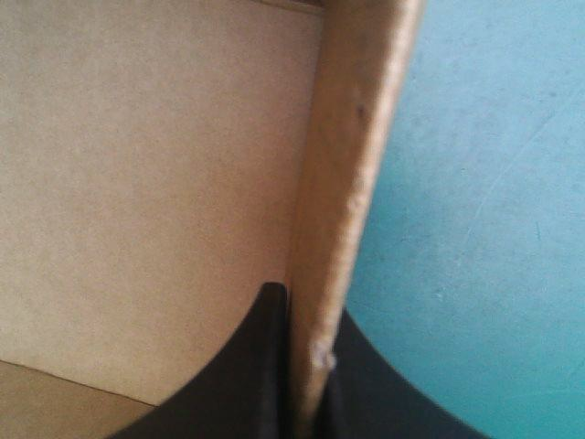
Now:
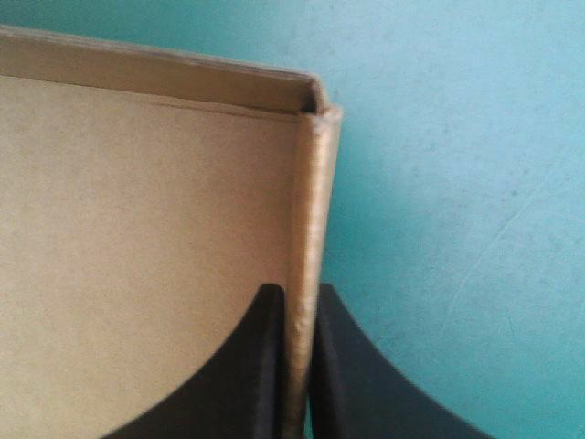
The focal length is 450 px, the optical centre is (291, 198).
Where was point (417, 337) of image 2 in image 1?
[442, 239]
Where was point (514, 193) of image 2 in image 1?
[552, 94]
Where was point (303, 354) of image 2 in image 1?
moved
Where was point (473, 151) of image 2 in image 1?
[515, 48]
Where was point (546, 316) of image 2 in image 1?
[574, 223]
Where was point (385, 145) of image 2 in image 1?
[426, 39]
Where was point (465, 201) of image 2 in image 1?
[503, 101]
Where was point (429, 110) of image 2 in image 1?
[473, 2]
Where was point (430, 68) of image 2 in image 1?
out of view
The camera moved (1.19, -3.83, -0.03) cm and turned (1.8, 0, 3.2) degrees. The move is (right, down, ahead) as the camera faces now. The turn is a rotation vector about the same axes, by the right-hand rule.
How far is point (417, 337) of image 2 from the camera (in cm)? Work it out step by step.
Match in image 1: (442, 239)
Lens distortion: small
With the camera's turn undone = (442, 239) rotated by (-1.8, 0, -3.2) degrees = (445, 245)
Shift in y = 245 - 337 = -92 px
Pixels from centre = 245 - 198 = 47 px
Depth = (focal length * move down - pixels from centre * move ahead) / shift = (450 * (-3.83) - 47 * (-0.03)) / (-92) = (-1723.5 - (-1.41)) / (-92) = -1722.09 / (-92) = 18.7 cm
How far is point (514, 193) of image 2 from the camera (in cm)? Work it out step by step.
Match in image 1: (552, 94)
Lens distortion: small
With the camera's turn undone = (552, 94) rotated by (-1.8, 0, -3.2) degrees = (544, 95)
Shift in y = 95 - 193 = -98 px
Pixels from centre = 95 - 198 = -103 px
Depth = (focal length * move down - pixels from centre * move ahead) / shift = (450 * (-3.83) - (-103) * (-0.03)) / (-98) = (-1723.5 - 3.09) / (-98) = -1726.59 / (-98) = 17.6 cm
